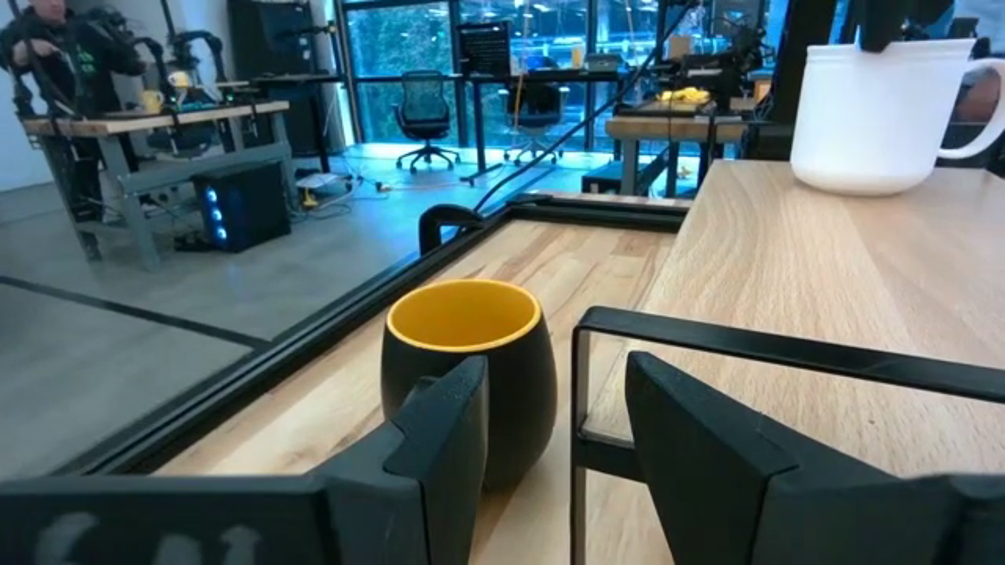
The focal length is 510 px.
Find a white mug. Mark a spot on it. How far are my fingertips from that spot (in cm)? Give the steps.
Where the fingertips would meet: at (554, 377), depth ≈ 11.0 cm
White mug: at (877, 99), depth ≈ 30.1 cm
Ahead = object depth − fingertip depth = 30.1 − 11.0 = 19.1 cm
Right of the fingertips ≈ 21.1 cm
Down from the fingertips ≈ -13.2 cm
Straight-line distance = √(ahead² + right² + down²) = √(19.1² + 21.1² + (-13.2)²) = 31.4 cm
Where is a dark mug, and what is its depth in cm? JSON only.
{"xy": [459, 319], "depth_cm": 32.4}
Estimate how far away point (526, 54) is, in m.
4.227
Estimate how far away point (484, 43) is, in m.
4.061
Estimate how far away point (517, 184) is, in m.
4.295
